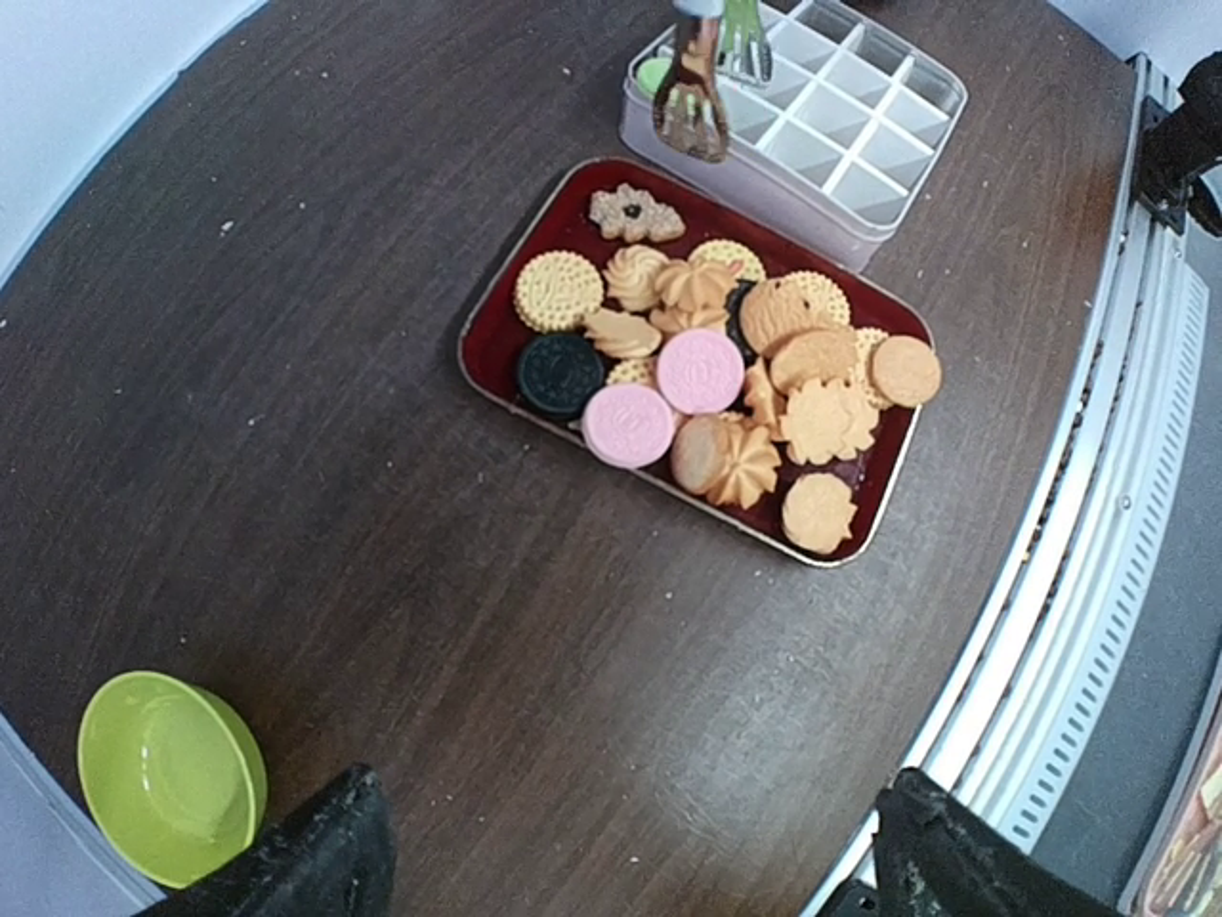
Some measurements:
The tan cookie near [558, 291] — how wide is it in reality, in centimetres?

4.7 centimetres

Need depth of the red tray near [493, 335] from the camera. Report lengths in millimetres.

333 millimetres

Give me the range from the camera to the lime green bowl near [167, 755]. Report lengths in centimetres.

26.8 centimetres

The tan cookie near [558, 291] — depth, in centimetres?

33.5 centimetres

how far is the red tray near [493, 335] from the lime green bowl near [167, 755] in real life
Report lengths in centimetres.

29.8 centimetres

